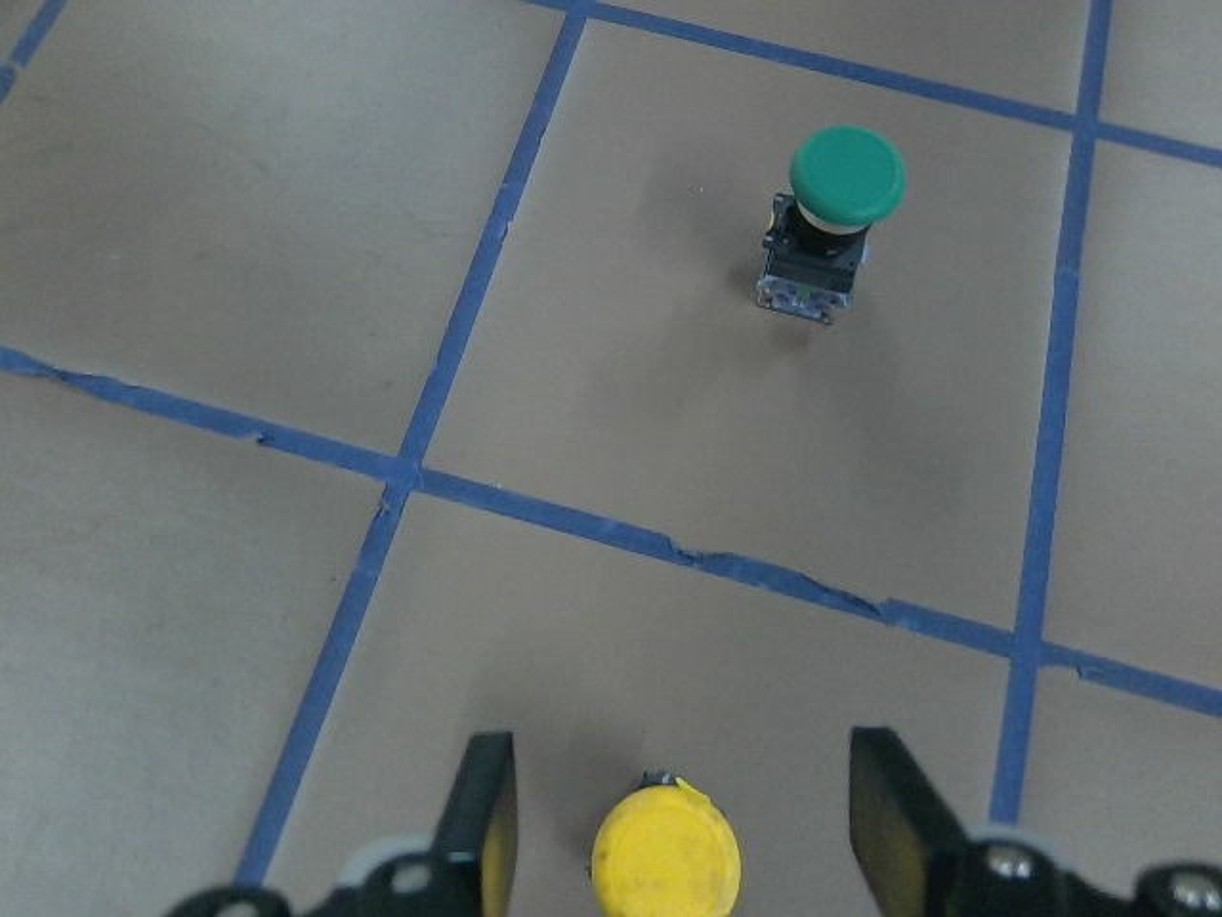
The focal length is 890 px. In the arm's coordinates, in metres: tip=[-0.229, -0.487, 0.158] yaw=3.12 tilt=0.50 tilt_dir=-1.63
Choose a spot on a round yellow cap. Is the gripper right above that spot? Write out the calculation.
Round yellow cap: pixel (663, 845)
Going straight down, the gripper lands at: (658, 791)
Error right in the picture ≈ 0.000 m
Error up in the picture ≈ -0.014 m
Picture right, in the arm's axes = (cos(yaw), sin(yaw)) = (cos(3.12), sin(3.12)) = (-1.000, 0.022)
Picture up, in the arm's axes = (-sin(yaw), cos(yaw)) = (-0.022, -1.000)
Move = error right × picture right + error up × picture up = 0.000 × (-1.000, 0.022) + (-0.014) × (-0.022, -1.000) = (0.000, 0.014) m
New position = tip + move = (-0.229, -0.487) + (0.000, 0.014) = (-0.229, -0.473) m
Length of the move = √(0.000² + 0.014²) = 0.014 m
Lined up (within 0.02 m)? 0.014 < 0.02, so yes
